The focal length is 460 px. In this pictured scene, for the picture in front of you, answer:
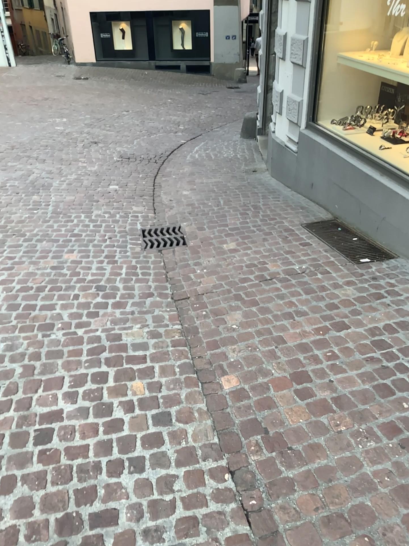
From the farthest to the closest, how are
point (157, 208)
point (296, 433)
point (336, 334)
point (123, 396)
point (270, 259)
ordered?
point (157, 208), point (270, 259), point (336, 334), point (123, 396), point (296, 433)

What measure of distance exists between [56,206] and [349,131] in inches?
118

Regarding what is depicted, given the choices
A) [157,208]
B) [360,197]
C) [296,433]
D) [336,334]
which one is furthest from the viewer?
[157,208]

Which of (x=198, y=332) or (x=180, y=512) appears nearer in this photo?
(x=180, y=512)

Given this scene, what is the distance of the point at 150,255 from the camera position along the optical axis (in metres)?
3.69

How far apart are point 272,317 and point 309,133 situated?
7.94ft

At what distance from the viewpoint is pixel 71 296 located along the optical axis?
120 inches

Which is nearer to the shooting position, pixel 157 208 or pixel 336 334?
pixel 336 334

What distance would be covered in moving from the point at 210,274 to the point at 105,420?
1534mm

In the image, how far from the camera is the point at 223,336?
2642 millimetres

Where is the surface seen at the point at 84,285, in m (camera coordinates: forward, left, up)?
(3.19, 0.83, -0.09)

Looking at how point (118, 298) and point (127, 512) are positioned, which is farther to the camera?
point (118, 298)

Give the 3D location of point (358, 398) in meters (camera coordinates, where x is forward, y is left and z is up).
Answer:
(2.11, -0.71, -0.58)

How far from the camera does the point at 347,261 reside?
3418 mm

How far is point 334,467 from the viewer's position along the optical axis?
5.92 ft

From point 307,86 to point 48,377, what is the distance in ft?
11.7

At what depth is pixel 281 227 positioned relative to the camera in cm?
409

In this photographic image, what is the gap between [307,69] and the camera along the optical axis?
4.30 m

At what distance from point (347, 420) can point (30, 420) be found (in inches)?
54.7

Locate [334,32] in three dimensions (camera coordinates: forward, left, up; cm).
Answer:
(416, -119, 219)

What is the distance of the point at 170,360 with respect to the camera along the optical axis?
2461 millimetres

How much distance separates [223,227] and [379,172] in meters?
1.38

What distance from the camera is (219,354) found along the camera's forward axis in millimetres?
2502
